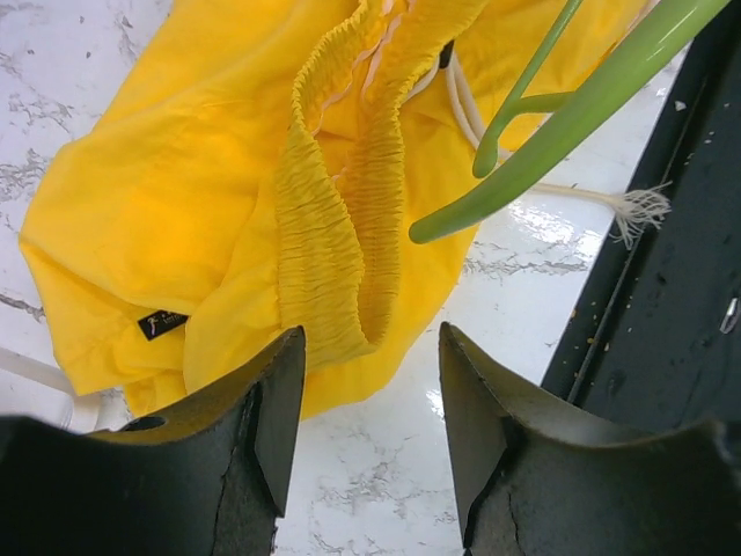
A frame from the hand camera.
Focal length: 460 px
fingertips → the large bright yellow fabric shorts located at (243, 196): 168 mm
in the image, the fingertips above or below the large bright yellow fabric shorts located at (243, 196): below
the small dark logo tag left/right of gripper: left
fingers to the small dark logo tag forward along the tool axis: 67 mm
